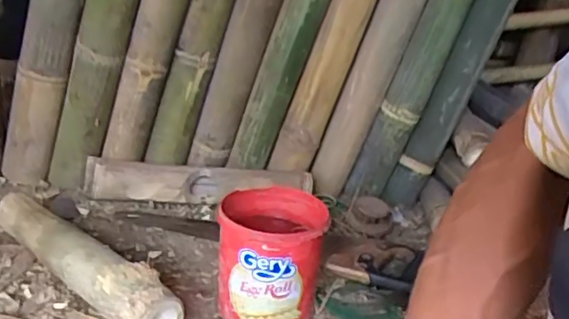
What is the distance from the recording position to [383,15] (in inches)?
40.81

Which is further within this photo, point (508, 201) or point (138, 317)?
point (138, 317)

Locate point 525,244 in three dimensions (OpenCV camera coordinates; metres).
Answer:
(0.152, 0.054, 0.372)

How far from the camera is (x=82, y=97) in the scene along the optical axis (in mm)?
950

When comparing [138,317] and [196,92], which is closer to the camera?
[138,317]

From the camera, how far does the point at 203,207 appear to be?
1005 millimetres

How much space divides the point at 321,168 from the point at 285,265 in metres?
0.444

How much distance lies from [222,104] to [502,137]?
2.309 feet

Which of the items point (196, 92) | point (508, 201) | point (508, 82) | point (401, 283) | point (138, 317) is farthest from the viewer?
point (508, 82)

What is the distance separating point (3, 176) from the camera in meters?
0.998

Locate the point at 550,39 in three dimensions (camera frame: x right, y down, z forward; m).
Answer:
(0.835, -0.376, 1.878)

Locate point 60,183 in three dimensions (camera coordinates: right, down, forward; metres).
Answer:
(-0.395, 0.042, 1.005)

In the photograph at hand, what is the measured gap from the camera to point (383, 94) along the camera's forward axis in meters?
1.076

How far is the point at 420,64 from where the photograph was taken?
1.056 meters

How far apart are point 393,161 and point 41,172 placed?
0.640m

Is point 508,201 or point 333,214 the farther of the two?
point 333,214

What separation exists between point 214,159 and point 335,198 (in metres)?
0.247

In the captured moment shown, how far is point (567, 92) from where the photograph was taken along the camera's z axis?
355 millimetres

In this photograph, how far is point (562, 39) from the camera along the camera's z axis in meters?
1.908

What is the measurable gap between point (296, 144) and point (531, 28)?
1.113 metres

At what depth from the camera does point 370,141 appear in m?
1.116

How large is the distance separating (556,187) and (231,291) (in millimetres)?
450

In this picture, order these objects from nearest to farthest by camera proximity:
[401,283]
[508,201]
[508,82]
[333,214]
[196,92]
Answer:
[508,201] → [401,283] → [196,92] → [333,214] → [508,82]
